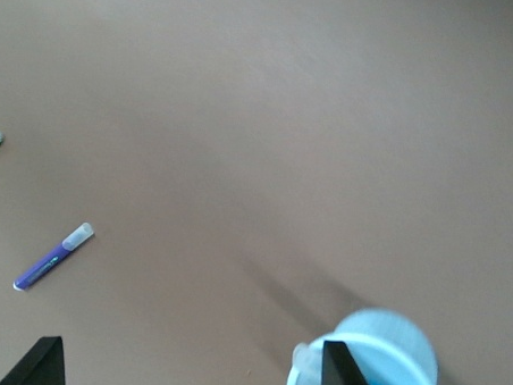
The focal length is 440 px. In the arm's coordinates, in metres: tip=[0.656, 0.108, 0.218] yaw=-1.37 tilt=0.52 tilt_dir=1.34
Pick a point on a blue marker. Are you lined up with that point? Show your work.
Blue marker: at (83, 233)
Going straight down, the gripper lands at: (333, 283)
Gap right in the image ~ -0.267 m
Gap up in the image ~ 0.044 m
Image right, in the arm's axes = (cos(yaw), sin(yaw)) = (cos(-1.37), sin(-1.37)) = (0.199, -0.980)
Image up, in the arm's axes = (-sin(yaw), cos(yaw)) = (0.980, 0.199)
Move = gap right * image right + gap up * image up = -0.267 * (0.199, -0.980) + 0.044 * (0.980, 0.199) = (-0.010, 0.270) m
Goal = tip + move = (0.656, 0.108) + (-0.010, 0.270) = (0.646, 0.378) m
Distance to move = sqrt((-0.010)**2 + 0.270**2) = 0.270 m
Lined up (within 0.02 m)? 0.270 >= 0.02, so no
